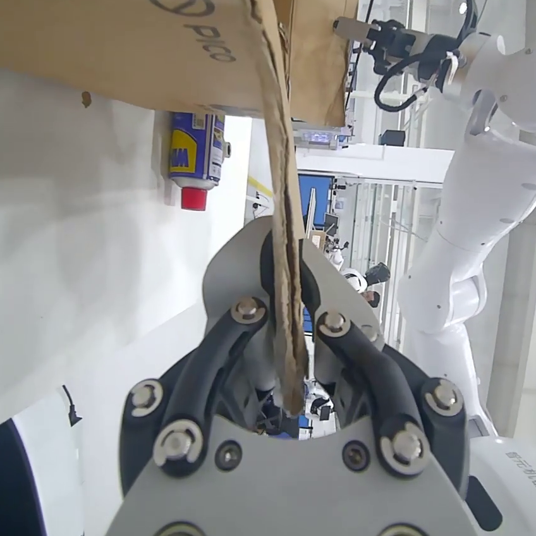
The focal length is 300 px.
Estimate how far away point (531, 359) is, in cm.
470.5
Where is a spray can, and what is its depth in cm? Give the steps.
Pixel: (198, 152)
Edges: (169, 160), (221, 163)
Span in pixels = sqrt((221 - 169)^2 + (163 - 160)^2) = 52 px
Real span ≈ 6.5 cm
Distance from the camera = focal length * real span / span in pixels = 300 * 6.5 / 52 = 37.5 cm
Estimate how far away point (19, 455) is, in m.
0.459
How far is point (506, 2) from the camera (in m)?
4.801
